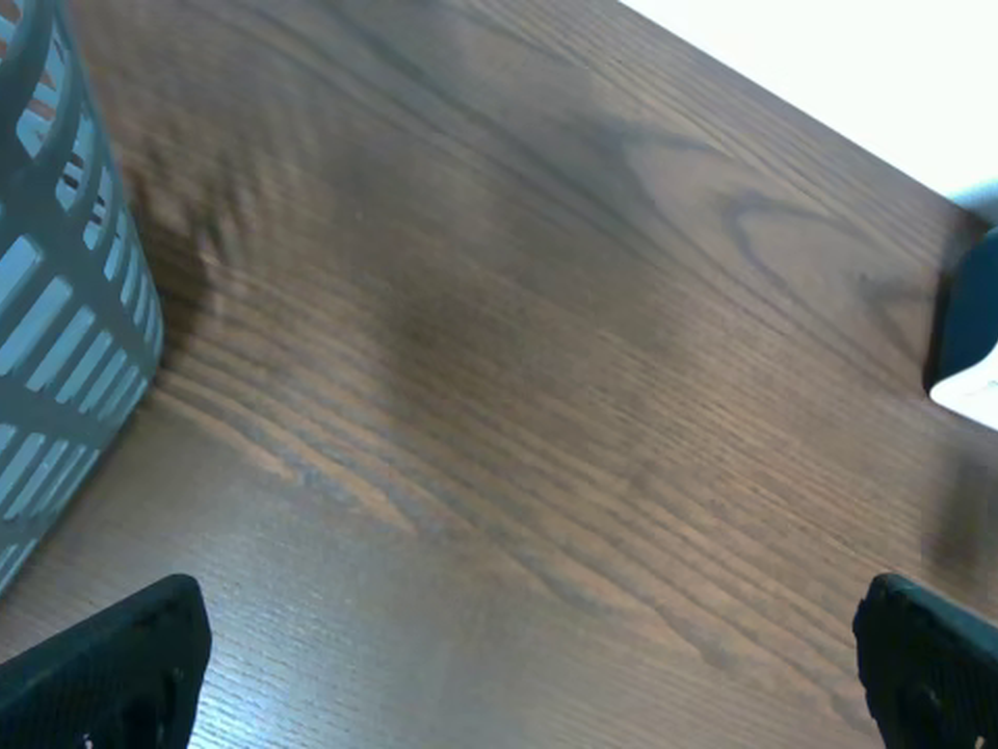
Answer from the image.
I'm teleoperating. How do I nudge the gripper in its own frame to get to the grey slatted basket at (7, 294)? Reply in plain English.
The TCP reaches the grey slatted basket after a tool-frame translation of 14.2 centimetres to the left, 1.2 centimetres up and 10.4 centimetres forward.
